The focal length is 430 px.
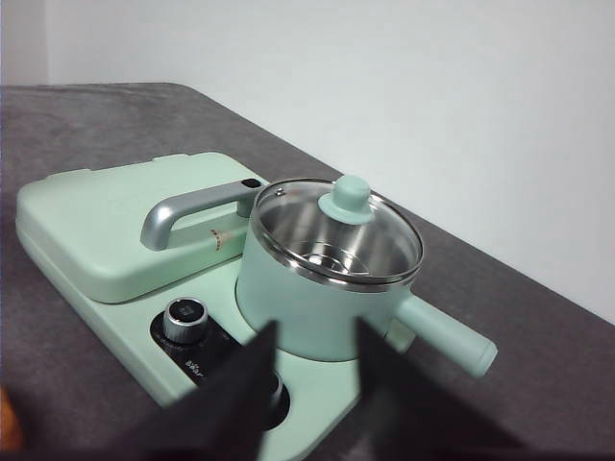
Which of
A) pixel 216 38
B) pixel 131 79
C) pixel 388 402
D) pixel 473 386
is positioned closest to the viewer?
pixel 388 402

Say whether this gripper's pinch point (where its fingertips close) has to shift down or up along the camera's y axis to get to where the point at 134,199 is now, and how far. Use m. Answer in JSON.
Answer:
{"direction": "up", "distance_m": 0.059}

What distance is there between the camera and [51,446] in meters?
0.31

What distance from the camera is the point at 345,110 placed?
823mm

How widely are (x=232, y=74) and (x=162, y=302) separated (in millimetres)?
710

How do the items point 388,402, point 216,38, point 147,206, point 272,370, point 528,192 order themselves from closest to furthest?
1. point 388,402
2. point 272,370
3. point 147,206
4. point 528,192
5. point 216,38

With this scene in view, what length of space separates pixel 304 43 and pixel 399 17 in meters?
0.20

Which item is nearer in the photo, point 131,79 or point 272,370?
point 272,370

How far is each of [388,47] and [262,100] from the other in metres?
0.31

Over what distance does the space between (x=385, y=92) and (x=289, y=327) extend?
21.43 inches

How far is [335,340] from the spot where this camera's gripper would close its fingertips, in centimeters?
23.9

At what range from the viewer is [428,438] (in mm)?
68

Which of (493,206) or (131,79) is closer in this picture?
(493,206)

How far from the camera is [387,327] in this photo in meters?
0.39

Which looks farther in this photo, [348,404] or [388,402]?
[348,404]

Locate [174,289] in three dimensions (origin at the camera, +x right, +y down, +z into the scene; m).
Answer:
(-0.126, 0.054, 0.388)

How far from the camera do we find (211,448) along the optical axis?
6.8cm

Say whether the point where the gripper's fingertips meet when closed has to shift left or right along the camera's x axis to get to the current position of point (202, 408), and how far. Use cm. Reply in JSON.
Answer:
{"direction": "left", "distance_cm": 2.1}

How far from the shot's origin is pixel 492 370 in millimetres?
495

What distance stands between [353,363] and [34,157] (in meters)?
0.54

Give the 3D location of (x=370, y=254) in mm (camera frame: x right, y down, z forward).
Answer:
(54, 25, 425)

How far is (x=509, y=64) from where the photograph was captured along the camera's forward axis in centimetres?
64.0

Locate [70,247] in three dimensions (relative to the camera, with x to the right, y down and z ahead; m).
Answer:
(-0.202, 0.015, 0.359)

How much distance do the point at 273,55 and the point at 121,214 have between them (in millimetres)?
587

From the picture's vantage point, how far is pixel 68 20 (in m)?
1.19

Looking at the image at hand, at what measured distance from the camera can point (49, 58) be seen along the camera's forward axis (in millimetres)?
1260

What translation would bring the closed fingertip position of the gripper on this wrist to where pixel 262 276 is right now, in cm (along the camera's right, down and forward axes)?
(-4.3, 0.8, 22.5)
